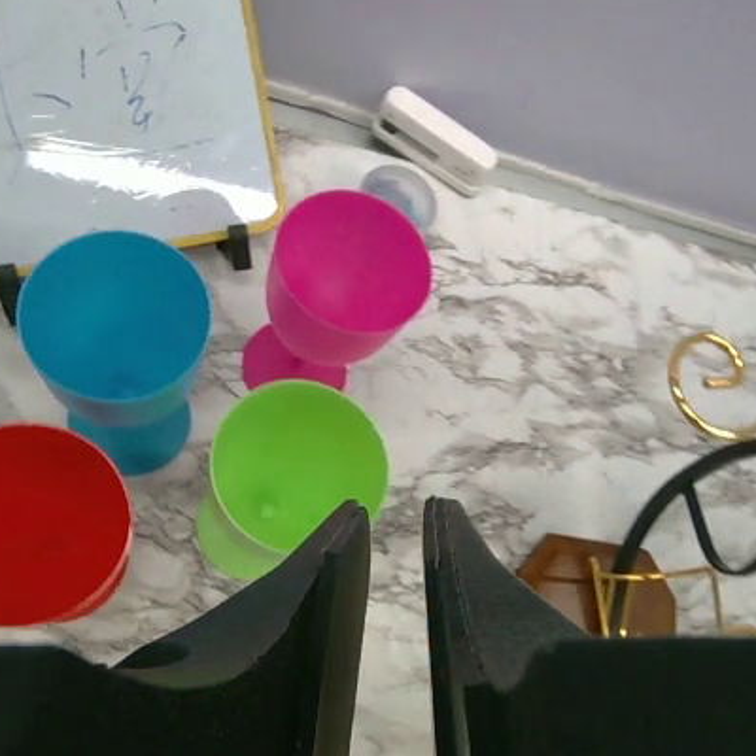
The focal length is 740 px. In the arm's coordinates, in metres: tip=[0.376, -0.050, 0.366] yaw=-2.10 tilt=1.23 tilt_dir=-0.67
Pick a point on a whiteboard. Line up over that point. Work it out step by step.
Whiteboard: at (19, 104)
Where the gripper would land: (216, 623)
Error right in the image ≈ -0.144 m
Error up in the image ≈ 0.289 m
Image right, in the arm's axes = (cos(yaw), sin(yaw)) = (cos(-2.10), sin(-2.10)) = (-0.505, -0.863)
Image up, in the arm's axes = (-sin(yaw), cos(yaw)) = (0.863, -0.505)
Move = error right · image right + error up · image up = -0.144 · (-0.505, -0.863) + 0.289 · (0.863, -0.505) = (0.322, -0.022) m
Goal = tip + move = (0.376, -0.050) + (0.322, -0.022) = (0.698, -0.072) m
Distance to move = √(0.322² + (-0.022)²) = 0.323 m
Lined up already (within 0.02 m)? 0.323 ≥ 0.02, so no
